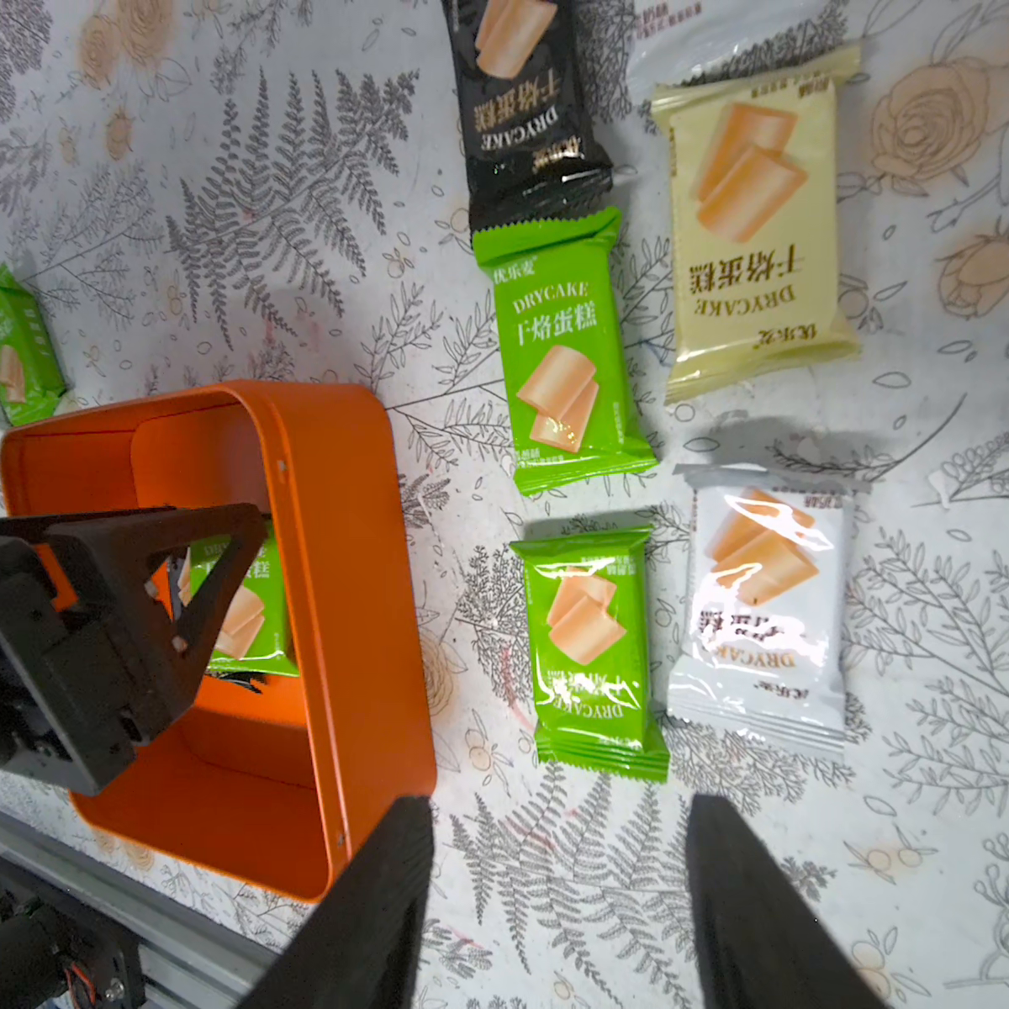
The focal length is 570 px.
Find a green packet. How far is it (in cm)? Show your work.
Pixel: (589, 645)
Edges: (580, 534), (599, 770)
Span in pixels = sqrt((599 - 580)^2 + (770 - 534)^2) = 237 px
True span ≈ 8.0 cm
Distance from the camera = focal length * true span / span in pixels = 570 * 8.0 / 237 = 19.2 cm
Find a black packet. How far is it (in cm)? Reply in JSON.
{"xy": [526, 94], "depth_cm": 17.4}
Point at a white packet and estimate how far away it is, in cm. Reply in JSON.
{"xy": [766, 603], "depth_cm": 16.8}
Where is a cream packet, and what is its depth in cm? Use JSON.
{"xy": [753, 229], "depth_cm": 15.5}
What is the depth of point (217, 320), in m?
0.269
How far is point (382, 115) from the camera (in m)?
0.214
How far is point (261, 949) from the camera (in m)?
0.337
